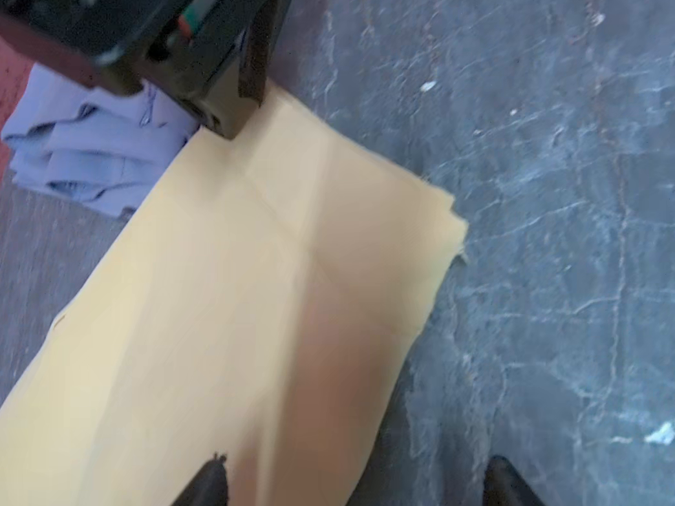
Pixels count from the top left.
Is the cloth located at (236, 331) within a radius of 0.2 m around the gripper fingertips? True or false?
Answer:
true
